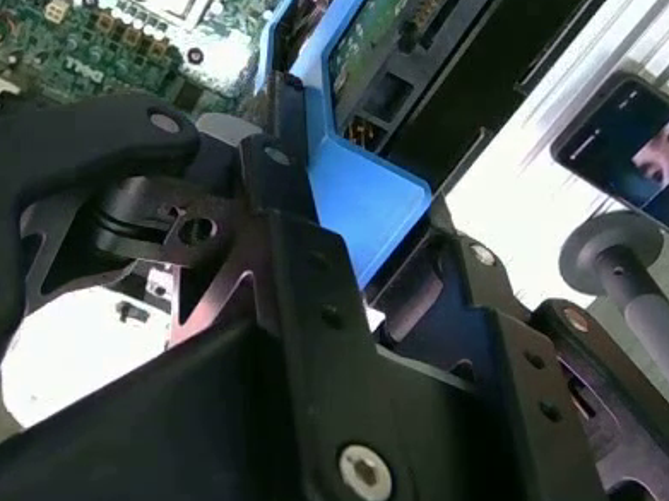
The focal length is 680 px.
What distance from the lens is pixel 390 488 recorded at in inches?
2.69

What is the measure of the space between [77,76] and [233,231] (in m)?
0.38

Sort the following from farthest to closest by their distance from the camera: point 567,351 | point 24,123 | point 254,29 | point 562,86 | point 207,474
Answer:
point 562,86, point 254,29, point 567,351, point 24,123, point 207,474

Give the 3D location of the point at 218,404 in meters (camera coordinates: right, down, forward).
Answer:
(-0.013, 0.017, 0.074)

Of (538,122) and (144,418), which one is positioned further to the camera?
(538,122)

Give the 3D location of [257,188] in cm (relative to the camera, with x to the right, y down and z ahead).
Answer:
(-1.2, -1.0, 10.6)

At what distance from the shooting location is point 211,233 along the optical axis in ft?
0.38

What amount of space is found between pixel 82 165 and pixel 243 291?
0.092 ft

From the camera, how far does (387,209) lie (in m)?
0.13

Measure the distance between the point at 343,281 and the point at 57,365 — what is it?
0.60m

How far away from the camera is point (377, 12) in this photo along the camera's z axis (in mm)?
144

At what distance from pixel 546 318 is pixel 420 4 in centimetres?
6.1

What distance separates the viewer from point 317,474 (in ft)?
0.21

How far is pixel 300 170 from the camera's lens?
11.9 cm

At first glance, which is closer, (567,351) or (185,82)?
(567,351)

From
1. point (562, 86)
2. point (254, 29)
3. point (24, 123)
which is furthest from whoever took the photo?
point (562, 86)

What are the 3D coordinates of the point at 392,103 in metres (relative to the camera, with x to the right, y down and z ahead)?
(0.011, -0.029, 0.132)

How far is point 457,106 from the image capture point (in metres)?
0.13

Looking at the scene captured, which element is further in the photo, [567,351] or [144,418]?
[567,351]

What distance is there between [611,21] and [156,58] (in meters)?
0.30

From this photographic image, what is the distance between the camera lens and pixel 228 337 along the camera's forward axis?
0.272 ft

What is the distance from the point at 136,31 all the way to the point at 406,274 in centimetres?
34.4

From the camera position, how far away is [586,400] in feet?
0.38
